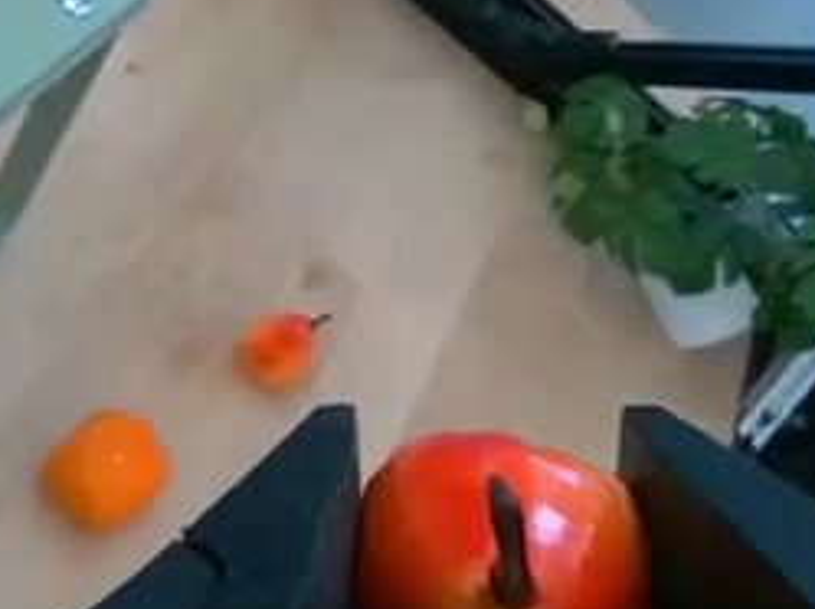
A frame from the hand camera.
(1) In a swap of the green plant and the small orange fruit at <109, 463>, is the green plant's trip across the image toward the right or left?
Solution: Left.
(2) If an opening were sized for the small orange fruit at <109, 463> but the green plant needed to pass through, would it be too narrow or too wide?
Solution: Too narrow.
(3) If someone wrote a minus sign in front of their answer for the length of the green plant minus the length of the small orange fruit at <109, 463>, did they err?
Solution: Yes.
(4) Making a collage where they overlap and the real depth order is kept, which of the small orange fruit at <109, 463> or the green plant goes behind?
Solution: The green plant.
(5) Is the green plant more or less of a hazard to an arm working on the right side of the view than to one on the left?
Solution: More.
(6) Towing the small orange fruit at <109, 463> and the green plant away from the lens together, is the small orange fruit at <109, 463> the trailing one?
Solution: Yes.
